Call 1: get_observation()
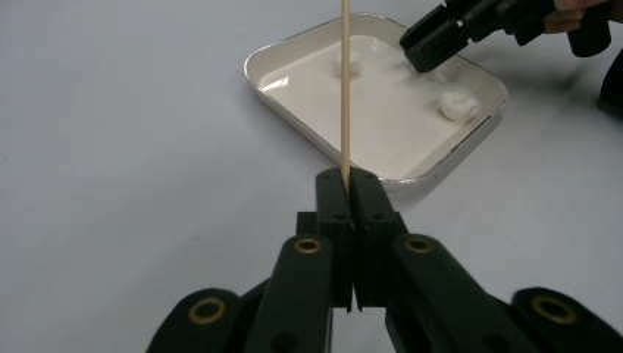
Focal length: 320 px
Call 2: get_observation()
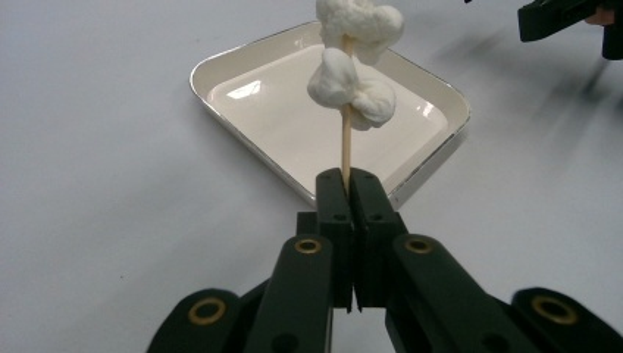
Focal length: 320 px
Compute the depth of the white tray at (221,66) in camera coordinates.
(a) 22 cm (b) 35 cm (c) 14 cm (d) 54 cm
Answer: a
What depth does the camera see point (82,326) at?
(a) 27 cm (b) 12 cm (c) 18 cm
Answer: b
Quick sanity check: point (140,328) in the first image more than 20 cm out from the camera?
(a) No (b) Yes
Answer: a
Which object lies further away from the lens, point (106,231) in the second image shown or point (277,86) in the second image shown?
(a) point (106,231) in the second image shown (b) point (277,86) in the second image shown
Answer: b
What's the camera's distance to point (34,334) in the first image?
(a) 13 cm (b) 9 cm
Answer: a
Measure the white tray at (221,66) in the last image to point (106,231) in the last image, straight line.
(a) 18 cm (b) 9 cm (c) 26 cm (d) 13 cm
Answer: d
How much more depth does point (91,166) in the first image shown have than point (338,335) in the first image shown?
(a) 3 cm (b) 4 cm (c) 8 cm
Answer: b
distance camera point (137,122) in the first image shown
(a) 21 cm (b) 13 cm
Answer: a
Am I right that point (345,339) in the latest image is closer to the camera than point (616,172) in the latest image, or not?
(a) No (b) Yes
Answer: b
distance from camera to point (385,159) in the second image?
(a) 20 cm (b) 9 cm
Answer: a
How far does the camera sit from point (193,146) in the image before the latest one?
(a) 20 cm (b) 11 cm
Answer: a
